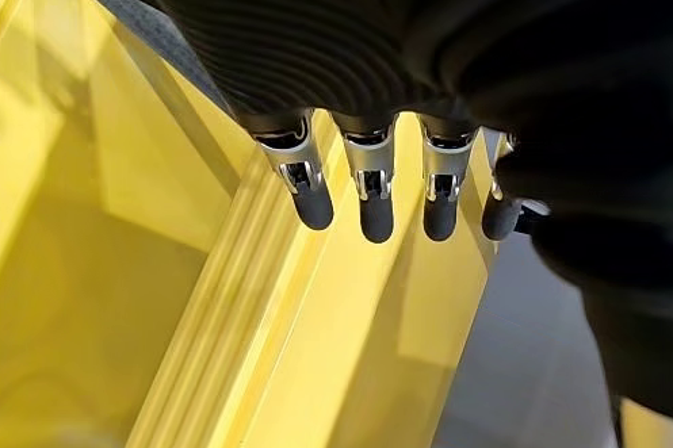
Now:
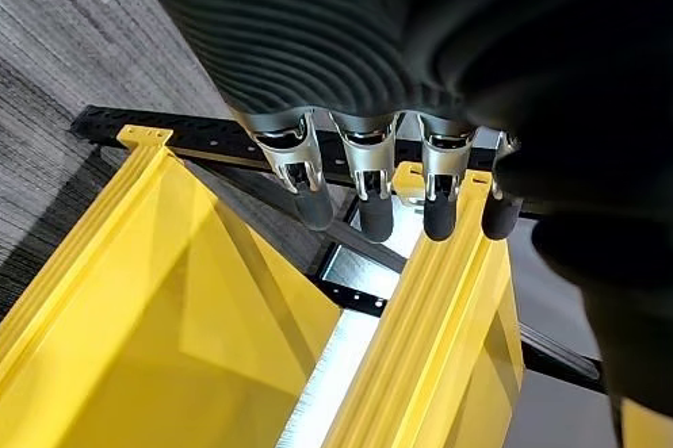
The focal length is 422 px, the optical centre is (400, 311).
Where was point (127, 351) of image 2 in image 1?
[36, 206]
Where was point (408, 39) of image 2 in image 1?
on the gripper
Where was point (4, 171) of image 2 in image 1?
out of view
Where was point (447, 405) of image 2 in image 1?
hidden
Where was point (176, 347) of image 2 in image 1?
[99, 206]
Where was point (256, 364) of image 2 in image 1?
[206, 236]
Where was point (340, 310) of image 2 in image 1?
hidden
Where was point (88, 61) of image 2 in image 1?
out of view
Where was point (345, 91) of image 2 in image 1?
on the gripper
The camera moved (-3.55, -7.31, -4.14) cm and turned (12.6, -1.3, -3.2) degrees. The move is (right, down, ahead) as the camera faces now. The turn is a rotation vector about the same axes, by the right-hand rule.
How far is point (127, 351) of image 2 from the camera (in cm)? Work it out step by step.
In image 1: (36, 206)
Lens distortion: small
Without the rotation = (36, 206) rotated by (-12.6, 1.3, 3.2) degrees = (68, 283)
Parallax in y = 283 - 351 = -68 px
Pixels from centre = 283 - 311 = -28 px
Depth = (focal length * move down - pixels from centre * move ahead) / parallax = (422 * (-7.31) - (-28) * (-4.14)) / (-68) = (-3084.82 - 115.92) / (-68) = -3200.74 / (-68) = 47.1 cm
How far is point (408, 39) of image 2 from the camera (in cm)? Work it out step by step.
In image 1: it moves with the camera, so can't triangulate
Estimated depth: about 6.0 cm
